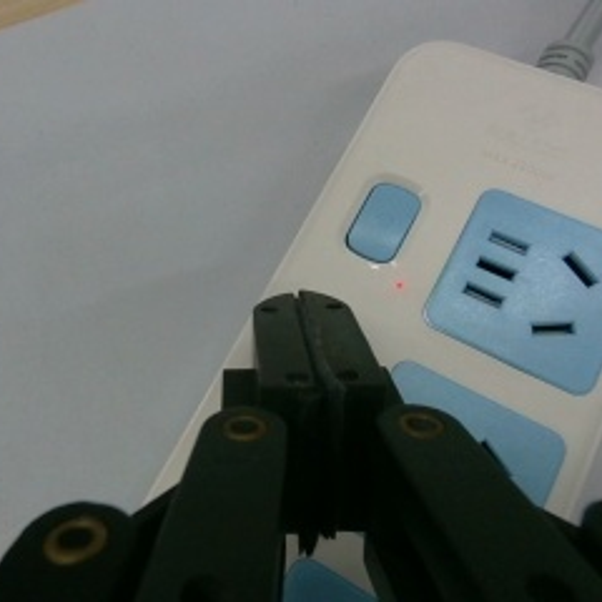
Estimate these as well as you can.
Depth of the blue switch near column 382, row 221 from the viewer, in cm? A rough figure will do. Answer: It's 12 cm away.
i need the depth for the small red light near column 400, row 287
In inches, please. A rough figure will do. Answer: About 4 in.
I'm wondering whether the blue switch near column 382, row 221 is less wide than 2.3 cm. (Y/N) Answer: Y.
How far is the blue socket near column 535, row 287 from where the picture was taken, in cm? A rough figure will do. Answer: Close to 11 cm.
